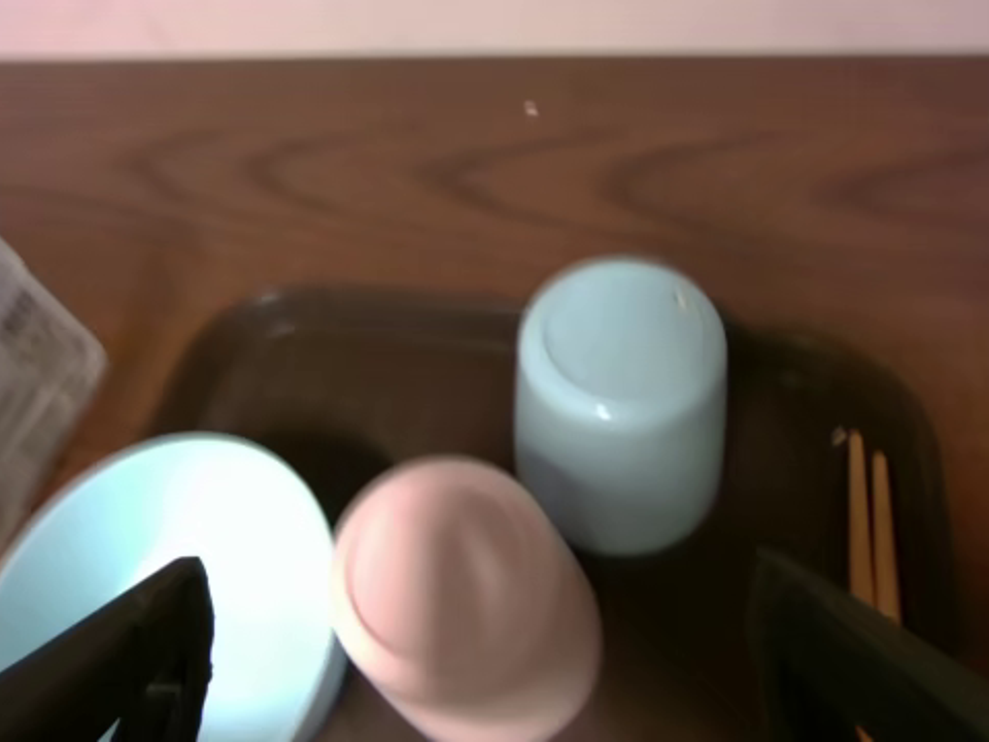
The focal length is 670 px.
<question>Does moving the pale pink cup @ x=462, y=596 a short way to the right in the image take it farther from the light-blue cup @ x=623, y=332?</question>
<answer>no</answer>
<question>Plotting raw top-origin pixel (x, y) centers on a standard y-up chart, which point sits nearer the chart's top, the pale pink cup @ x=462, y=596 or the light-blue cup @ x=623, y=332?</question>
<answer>the pale pink cup</answer>
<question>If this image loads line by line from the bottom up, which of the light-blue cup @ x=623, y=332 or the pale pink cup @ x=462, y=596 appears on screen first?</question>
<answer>the pale pink cup</answer>
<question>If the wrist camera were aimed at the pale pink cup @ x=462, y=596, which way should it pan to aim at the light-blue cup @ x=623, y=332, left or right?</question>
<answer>right</answer>
